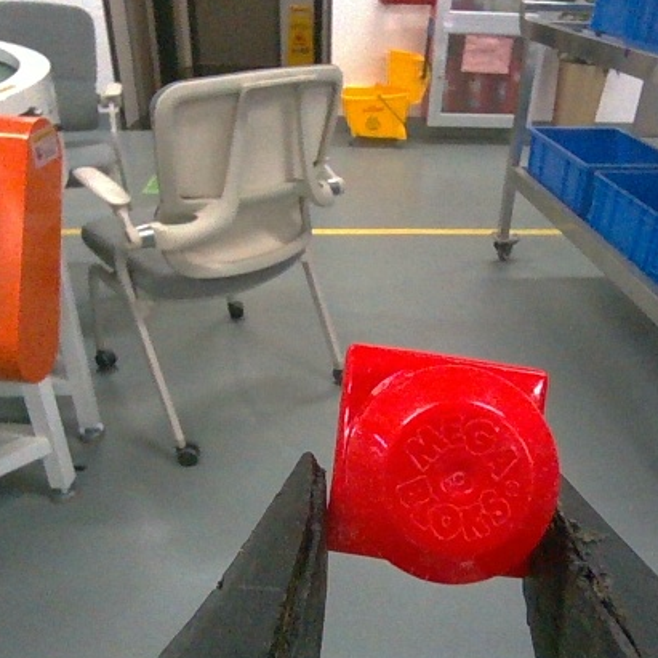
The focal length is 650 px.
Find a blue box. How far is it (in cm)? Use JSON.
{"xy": [567, 154], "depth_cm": 200.7}
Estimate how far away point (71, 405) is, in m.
1.669
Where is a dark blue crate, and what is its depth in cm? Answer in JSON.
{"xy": [642, 210], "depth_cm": 162.6}
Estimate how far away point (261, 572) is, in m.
0.071
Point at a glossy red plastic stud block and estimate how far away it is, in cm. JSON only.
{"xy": [445, 458], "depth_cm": 7.8}
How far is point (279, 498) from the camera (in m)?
0.084
